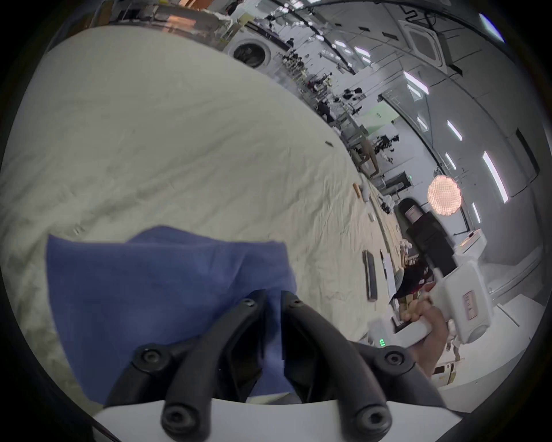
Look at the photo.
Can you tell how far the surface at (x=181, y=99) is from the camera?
Around 22.0 centimeters.
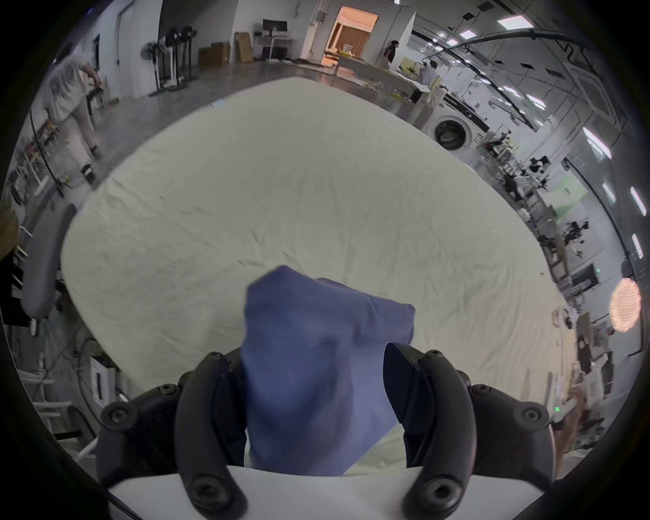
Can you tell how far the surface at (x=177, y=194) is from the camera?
Around 26.0 centimeters.
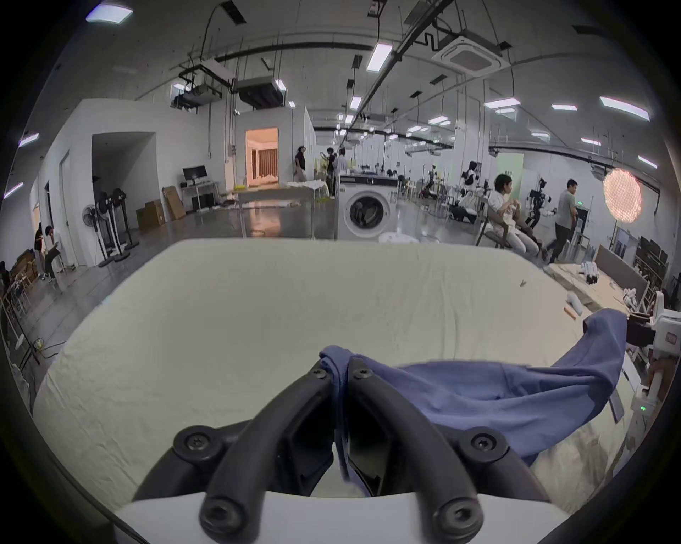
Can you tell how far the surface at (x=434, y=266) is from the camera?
Around 72.6 centimeters.
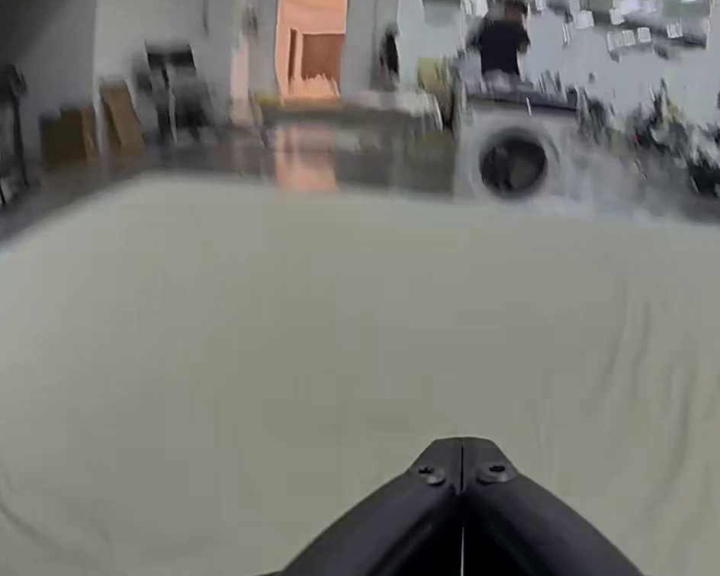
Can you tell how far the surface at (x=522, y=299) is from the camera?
Around 58.3 centimeters.
